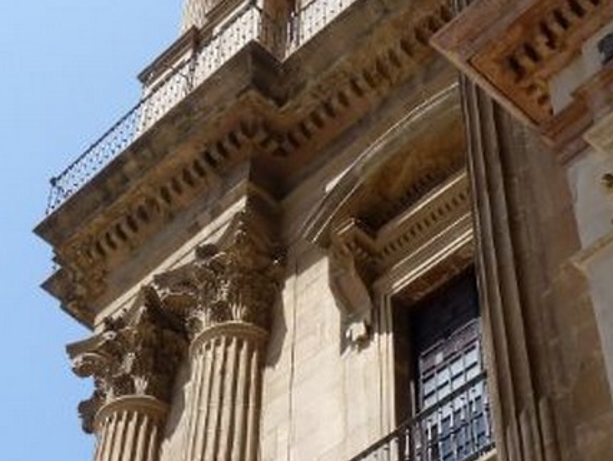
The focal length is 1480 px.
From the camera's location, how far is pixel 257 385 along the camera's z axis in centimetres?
1617

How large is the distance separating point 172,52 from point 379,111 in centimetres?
621

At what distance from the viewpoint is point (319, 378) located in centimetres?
1560

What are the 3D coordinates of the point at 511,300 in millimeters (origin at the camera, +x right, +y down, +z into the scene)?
(1325, 452, 9613)

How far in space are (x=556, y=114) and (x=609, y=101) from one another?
610mm

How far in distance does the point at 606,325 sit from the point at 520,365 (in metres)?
1.17

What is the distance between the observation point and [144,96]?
74.3 feet

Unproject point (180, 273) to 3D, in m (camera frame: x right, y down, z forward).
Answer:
(-1.51, 0.51, 17.90)

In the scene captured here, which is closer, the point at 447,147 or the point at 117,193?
the point at 447,147

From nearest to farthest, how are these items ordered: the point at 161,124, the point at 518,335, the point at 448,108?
the point at 518,335 < the point at 448,108 < the point at 161,124

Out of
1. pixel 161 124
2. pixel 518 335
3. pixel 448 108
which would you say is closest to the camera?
pixel 518 335

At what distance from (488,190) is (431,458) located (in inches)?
128

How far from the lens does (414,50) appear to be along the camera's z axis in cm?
1758

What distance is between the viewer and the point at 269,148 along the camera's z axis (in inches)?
736

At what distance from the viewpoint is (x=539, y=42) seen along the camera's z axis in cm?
984

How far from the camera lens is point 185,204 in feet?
62.8

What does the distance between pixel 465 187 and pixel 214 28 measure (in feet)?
26.3

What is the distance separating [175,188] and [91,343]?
232cm

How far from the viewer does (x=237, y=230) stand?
1748 centimetres

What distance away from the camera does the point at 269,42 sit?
69.1 feet

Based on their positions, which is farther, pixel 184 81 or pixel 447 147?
pixel 184 81

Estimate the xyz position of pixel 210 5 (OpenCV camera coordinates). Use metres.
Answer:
(-1.59, -3.71, 24.23)

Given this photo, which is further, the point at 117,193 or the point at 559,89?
the point at 117,193
